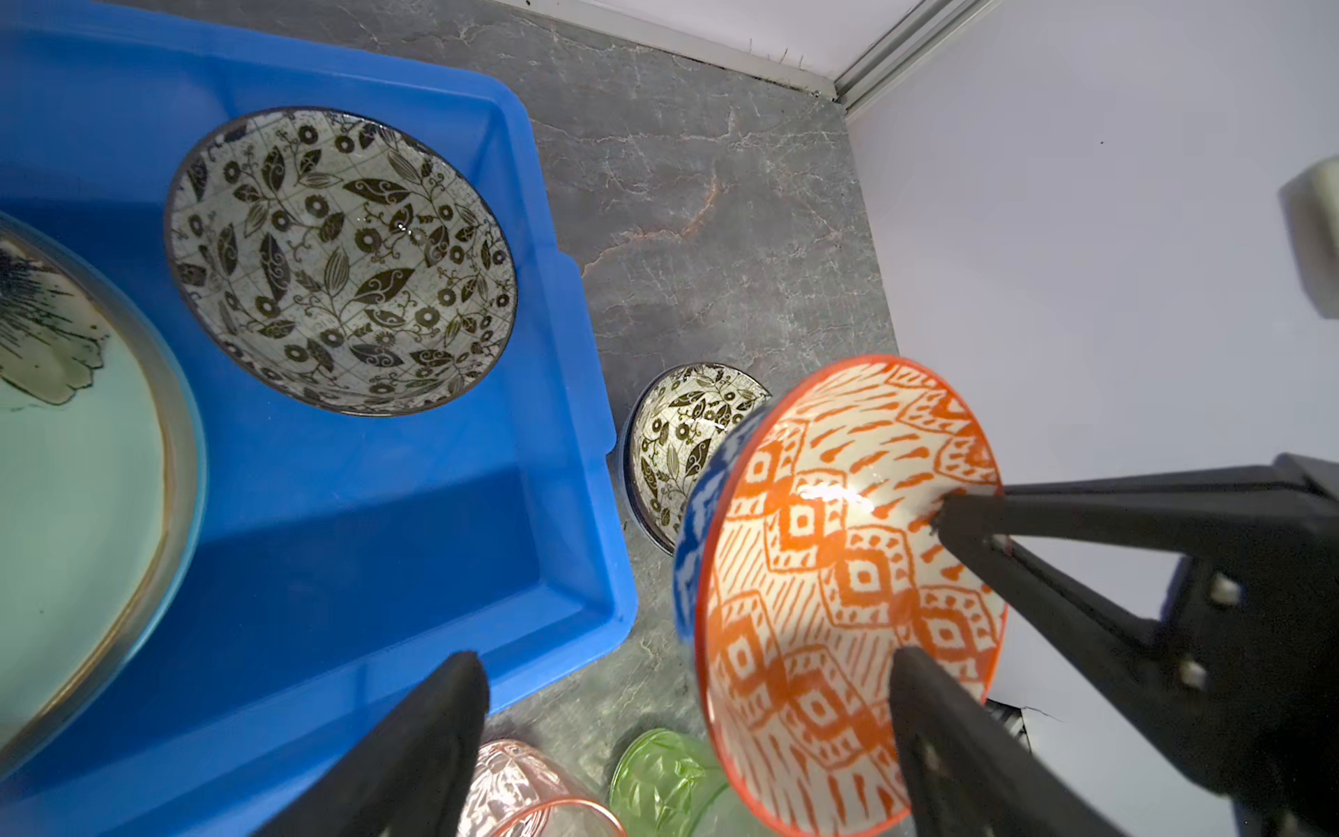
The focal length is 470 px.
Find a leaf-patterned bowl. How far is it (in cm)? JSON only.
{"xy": [341, 257], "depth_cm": 22.4}
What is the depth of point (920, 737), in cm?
8.3
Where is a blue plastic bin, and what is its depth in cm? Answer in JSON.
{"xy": [397, 542], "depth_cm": 24.5}
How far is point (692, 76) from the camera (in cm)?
41.7
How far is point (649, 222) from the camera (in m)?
0.37
